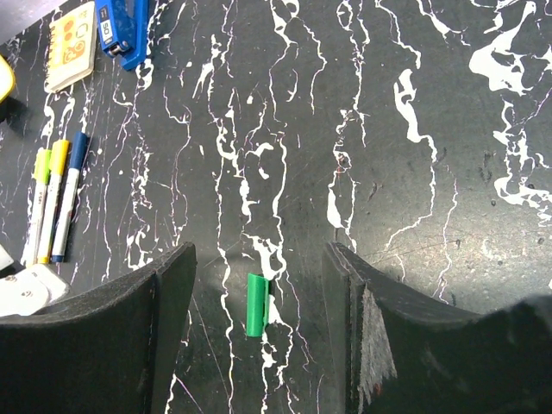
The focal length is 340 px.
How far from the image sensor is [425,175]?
0.674 feet

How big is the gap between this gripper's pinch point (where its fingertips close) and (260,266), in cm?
9.8

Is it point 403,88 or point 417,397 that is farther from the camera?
point 403,88

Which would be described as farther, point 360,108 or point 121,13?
point 121,13

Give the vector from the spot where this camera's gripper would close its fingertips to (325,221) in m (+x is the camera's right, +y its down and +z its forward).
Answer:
(0.041, -0.009, 0.080)

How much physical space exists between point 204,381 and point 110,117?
11.23 inches

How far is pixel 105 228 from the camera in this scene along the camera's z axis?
0.331 m

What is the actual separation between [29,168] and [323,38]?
39.1 centimetres

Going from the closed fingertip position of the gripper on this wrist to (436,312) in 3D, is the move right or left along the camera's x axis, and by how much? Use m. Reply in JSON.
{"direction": "right", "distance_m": 0.041}

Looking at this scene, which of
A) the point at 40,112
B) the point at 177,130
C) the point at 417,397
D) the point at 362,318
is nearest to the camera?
the point at 417,397

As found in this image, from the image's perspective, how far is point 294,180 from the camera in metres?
0.246

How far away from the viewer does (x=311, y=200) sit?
236 mm

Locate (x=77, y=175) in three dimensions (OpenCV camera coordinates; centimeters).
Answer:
(-21.6, -3.7, 36.4)

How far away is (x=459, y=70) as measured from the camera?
20.9 cm

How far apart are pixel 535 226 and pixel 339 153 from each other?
0.119 m

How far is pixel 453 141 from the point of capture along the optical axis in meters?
0.202

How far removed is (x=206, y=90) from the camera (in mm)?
306

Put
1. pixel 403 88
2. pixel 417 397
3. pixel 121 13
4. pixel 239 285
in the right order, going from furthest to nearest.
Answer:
1. pixel 121 13
2. pixel 239 285
3. pixel 403 88
4. pixel 417 397

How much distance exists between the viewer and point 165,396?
0.107 m

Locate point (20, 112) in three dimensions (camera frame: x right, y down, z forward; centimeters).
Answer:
(-35.5, -13.5, 46.4)

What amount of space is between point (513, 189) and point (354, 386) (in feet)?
0.496

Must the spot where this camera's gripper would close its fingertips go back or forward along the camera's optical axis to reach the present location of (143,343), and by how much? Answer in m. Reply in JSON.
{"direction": "back", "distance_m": 0.063}

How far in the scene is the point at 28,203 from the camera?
40.7 cm

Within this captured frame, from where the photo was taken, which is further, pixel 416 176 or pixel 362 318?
pixel 416 176

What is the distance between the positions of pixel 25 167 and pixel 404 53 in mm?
457

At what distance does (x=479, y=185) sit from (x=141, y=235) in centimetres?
26.6

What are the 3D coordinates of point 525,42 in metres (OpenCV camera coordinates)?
(0.145, -0.097, 0.195)
